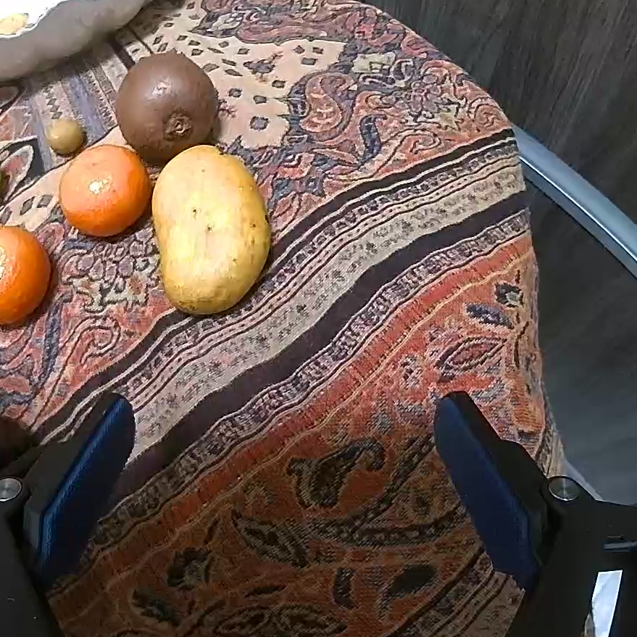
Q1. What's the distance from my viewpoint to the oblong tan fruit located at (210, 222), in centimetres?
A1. 17.4 centimetres.

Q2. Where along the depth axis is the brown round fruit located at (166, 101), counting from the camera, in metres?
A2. 0.204 metres.

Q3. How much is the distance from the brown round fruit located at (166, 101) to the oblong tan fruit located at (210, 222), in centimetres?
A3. 7.6 centimetres.

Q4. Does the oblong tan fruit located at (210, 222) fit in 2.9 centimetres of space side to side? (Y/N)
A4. N.

